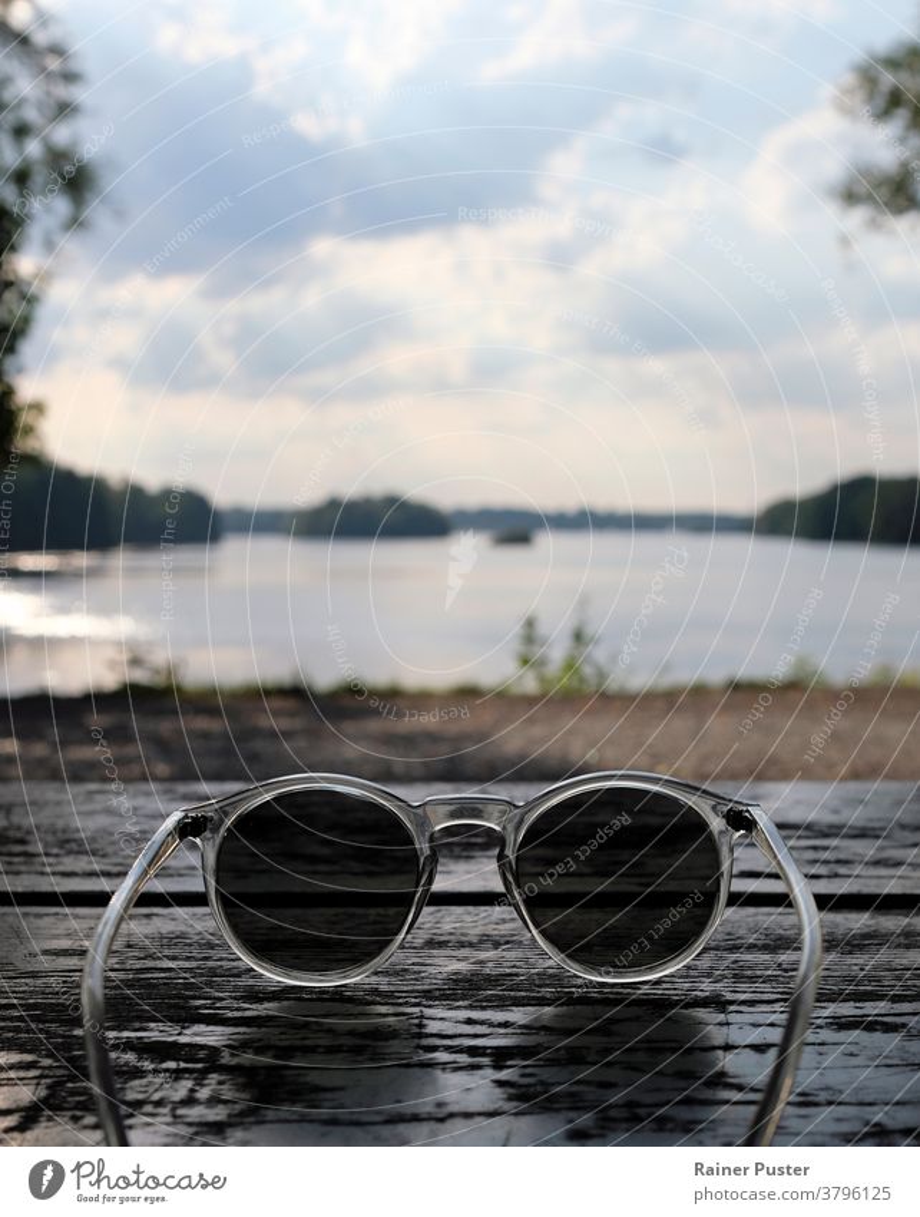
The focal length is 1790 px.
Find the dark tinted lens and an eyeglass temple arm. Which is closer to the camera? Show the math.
Dark tinted lens: at (619, 877), depth ~ 39.7 cm
Eyeglass temple arm: at (803, 975), depth ~ 35.2 cm
Compare the depths: 35.2 < 39.7
Answer: eyeglass temple arm
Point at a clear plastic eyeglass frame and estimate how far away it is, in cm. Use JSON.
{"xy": [426, 833], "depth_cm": 39.1}
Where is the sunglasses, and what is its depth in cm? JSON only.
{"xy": [381, 869], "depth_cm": 40.0}
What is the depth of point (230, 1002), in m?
0.35
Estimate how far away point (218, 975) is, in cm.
36.5
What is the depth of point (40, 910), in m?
0.40
